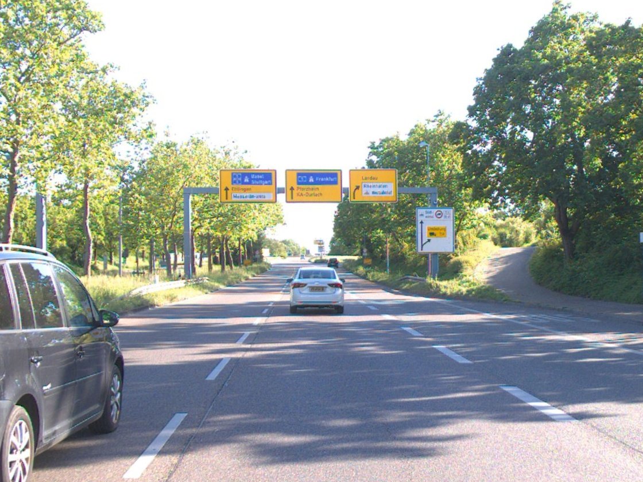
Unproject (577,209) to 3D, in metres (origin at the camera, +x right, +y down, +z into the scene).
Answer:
(11.49, -1.36, 40.90)

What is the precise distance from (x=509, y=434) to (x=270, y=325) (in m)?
15.5

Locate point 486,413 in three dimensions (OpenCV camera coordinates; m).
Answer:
(1.70, 1.70, 9.45)

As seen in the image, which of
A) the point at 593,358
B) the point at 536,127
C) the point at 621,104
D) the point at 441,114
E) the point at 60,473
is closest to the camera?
the point at 60,473

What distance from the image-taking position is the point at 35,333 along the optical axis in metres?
6.53

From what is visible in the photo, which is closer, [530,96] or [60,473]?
[60,473]

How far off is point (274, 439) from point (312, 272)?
70.1ft

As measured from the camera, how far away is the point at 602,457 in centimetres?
717

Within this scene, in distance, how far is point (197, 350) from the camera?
1634cm

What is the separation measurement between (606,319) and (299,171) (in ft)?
112

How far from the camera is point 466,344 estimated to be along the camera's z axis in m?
17.9

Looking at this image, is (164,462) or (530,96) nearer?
(164,462)

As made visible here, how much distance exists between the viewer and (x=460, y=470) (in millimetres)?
6772

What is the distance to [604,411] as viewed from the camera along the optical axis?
954 cm

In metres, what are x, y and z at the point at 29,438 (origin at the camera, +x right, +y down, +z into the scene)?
(-1.94, 1.27, 6.43)

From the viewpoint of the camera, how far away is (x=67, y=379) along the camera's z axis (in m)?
7.29

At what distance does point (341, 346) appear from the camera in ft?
57.1

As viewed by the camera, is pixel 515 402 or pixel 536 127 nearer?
pixel 515 402

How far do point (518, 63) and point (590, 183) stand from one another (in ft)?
18.5

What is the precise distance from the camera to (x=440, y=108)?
6276 cm

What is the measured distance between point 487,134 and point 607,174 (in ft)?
17.4

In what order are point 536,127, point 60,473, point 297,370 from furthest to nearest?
1. point 536,127
2. point 297,370
3. point 60,473

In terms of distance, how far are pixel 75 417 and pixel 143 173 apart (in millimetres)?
59550
